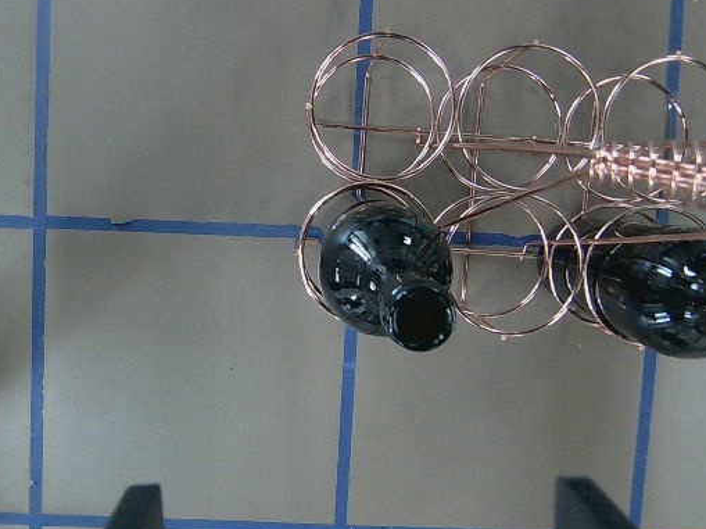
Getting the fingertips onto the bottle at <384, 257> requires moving 2.7 cm right, 3.9 cm up and 16.8 cm forward.
